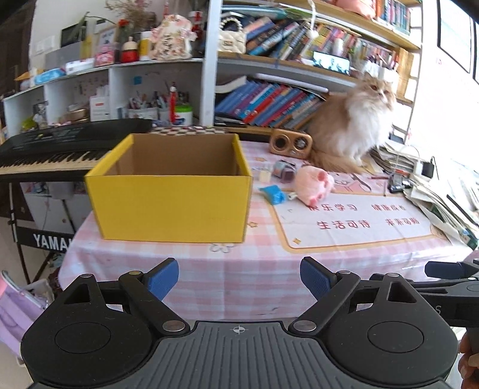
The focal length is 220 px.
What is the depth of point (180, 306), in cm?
39.8
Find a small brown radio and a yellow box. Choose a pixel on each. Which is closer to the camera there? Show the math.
Small brown radio: at (288, 143), depth ≈ 70.3 cm
Yellow box: at (158, 188), depth ≈ 28.6 cm
Compare the depths: 28.6 < 70.3
Answer: yellow box
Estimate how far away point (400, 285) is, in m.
0.074
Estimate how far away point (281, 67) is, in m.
0.782
